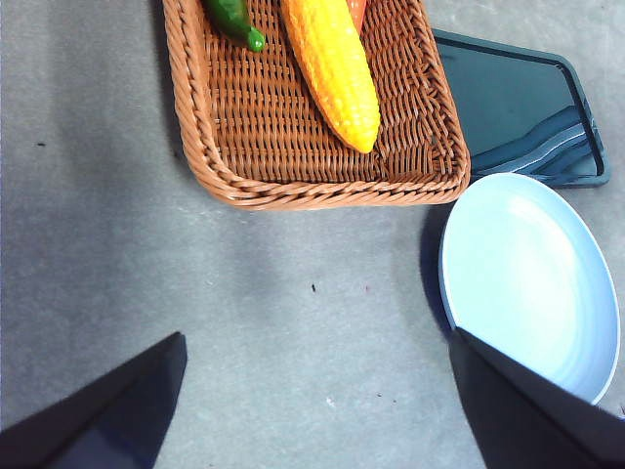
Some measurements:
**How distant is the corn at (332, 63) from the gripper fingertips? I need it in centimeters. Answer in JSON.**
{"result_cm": 23.5}

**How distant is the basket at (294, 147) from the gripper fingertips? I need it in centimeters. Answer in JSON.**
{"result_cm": 22.0}

